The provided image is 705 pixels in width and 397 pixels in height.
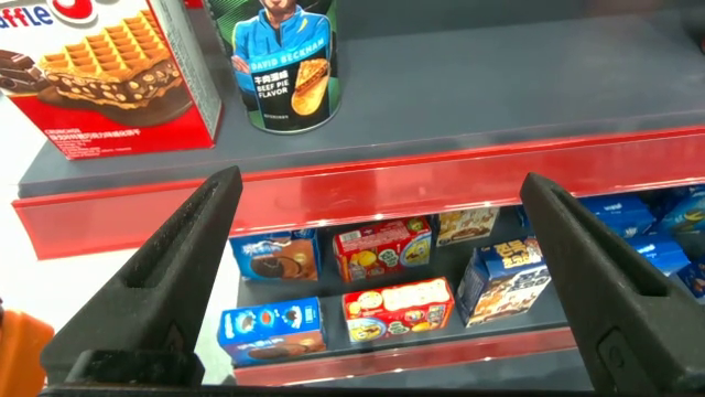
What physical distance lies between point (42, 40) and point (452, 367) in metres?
0.596

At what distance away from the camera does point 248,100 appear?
0.224m

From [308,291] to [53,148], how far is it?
1.419 feet

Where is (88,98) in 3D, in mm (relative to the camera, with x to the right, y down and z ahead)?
(-145, -57, 196)

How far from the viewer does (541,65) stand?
0.893 feet

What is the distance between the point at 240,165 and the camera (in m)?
0.225

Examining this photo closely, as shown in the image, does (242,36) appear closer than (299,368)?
Yes

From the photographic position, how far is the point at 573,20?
31.6 cm

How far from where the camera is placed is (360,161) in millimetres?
225

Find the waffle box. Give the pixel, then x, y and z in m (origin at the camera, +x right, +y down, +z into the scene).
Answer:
(110, 66), at (-0.124, -0.070, 0.183)

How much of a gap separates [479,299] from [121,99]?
1.507ft

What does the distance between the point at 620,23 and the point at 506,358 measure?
476mm

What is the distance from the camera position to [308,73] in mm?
209

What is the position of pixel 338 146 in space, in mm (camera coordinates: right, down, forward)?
(-9, -36, 225)

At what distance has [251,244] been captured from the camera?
565 mm

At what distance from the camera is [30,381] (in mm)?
301

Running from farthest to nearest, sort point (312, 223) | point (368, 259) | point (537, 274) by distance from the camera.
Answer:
point (368, 259) → point (537, 274) → point (312, 223)

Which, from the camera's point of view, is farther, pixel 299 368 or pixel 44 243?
pixel 299 368

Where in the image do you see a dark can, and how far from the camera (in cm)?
(280, 61), 19.9 cm
